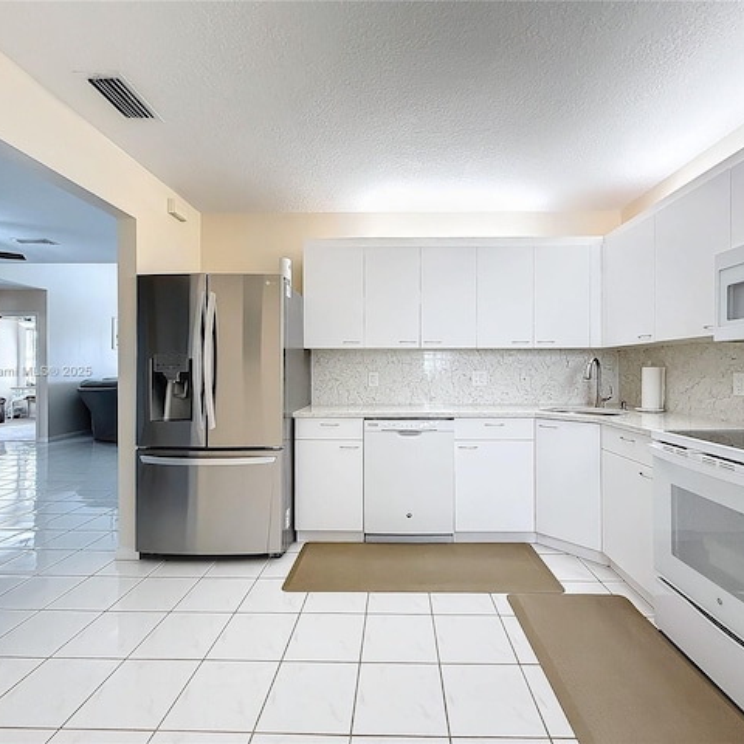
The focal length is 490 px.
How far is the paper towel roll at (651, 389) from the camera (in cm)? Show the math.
Opposite edges: (653, 366), (652, 412)
True size: about 31.5 cm
Size in pixels = sqrt((653 - 652)^2 + (412 - 366)^2) = 46 px
Distance from the camera = focal length * true size / size in pixels = 490 * 31.5 / 46 = 335.5 cm
